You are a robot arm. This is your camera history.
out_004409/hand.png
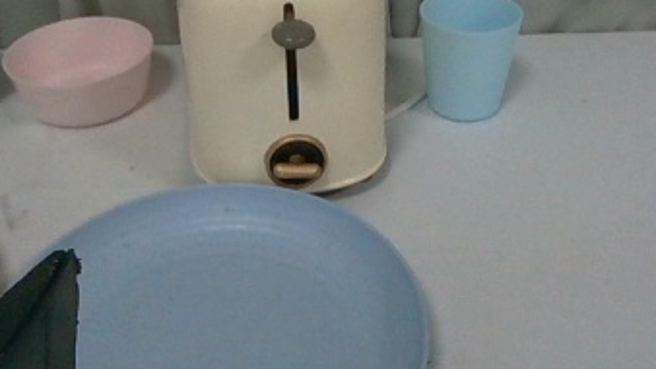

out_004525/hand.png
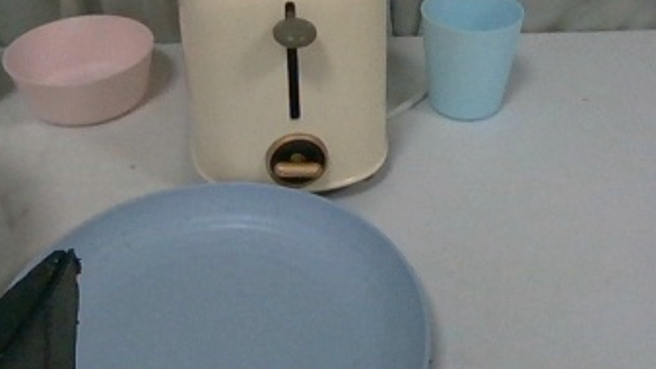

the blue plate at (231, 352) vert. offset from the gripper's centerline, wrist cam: 25.6 centimetres down
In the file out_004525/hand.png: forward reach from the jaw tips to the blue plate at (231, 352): 20.3 centimetres
